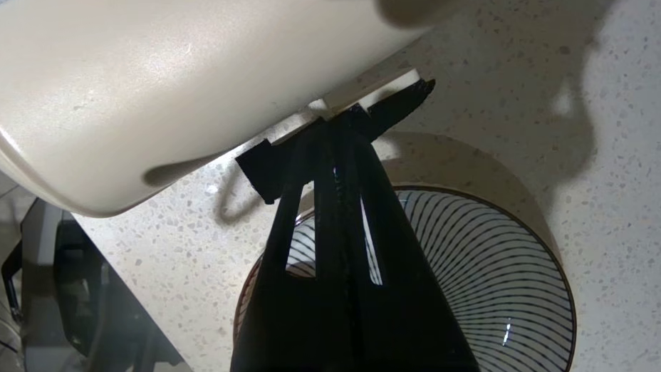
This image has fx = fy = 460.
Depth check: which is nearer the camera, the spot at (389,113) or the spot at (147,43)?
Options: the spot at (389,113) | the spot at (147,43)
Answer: the spot at (147,43)
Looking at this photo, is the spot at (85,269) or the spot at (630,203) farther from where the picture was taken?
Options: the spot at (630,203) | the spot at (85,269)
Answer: the spot at (85,269)
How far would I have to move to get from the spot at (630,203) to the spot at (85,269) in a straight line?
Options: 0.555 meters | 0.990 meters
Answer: 0.990 meters
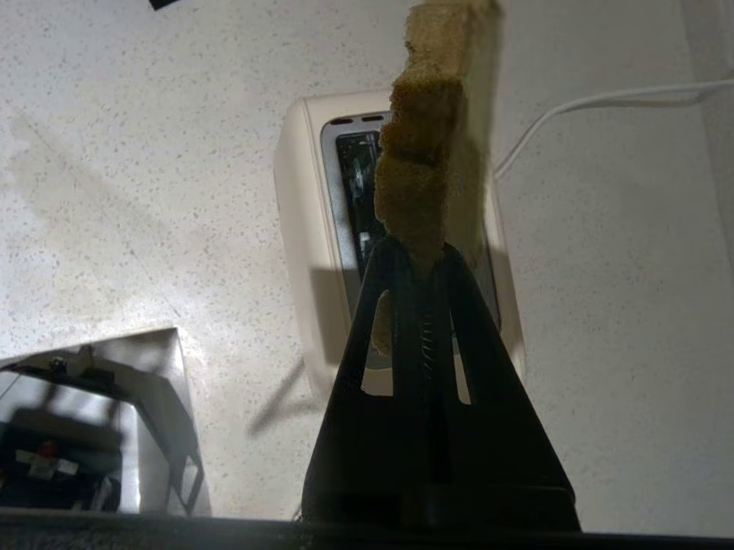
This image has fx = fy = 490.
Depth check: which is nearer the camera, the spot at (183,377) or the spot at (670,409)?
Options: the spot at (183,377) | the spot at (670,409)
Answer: the spot at (183,377)
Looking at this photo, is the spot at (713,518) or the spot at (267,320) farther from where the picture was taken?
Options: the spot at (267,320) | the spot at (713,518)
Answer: the spot at (713,518)
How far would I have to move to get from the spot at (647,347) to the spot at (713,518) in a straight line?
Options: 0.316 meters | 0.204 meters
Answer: 0.204 meters
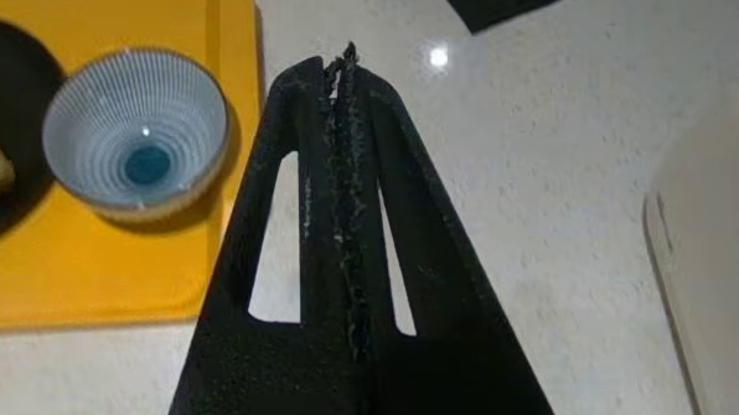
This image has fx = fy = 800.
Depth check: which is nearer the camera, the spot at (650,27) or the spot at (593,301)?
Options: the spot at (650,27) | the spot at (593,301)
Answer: the spot at (593,301)
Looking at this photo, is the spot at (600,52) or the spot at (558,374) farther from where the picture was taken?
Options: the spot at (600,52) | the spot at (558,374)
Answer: the spot at (600,52)
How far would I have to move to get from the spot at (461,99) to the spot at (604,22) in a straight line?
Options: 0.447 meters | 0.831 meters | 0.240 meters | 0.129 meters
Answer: 0.129 meters
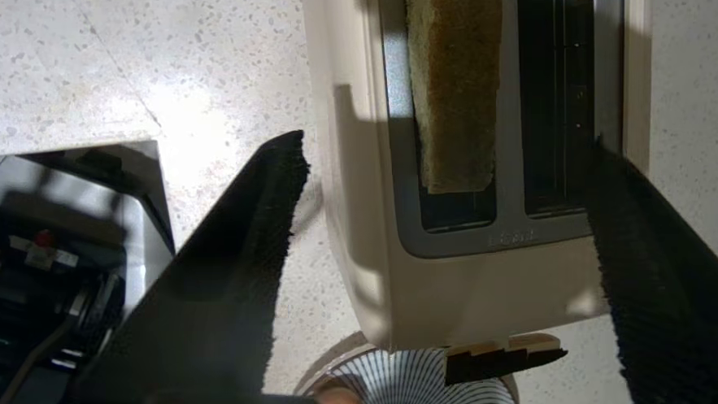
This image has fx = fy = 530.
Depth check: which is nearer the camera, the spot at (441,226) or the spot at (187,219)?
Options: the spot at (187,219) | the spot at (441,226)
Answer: the spot at (441,226)
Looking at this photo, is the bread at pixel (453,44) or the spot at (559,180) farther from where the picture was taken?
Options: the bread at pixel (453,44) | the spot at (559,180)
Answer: the spot at (559,180)
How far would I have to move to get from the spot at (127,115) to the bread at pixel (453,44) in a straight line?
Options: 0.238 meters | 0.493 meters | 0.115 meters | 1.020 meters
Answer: 0.238 meters
